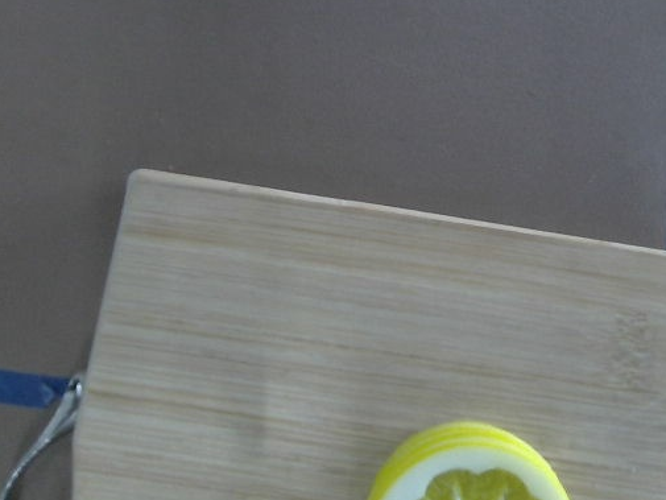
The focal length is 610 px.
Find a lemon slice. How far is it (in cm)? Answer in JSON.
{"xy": [463, 463], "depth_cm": 16.0}
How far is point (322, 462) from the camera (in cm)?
17.5
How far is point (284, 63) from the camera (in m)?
0.204
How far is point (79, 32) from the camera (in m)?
0.204
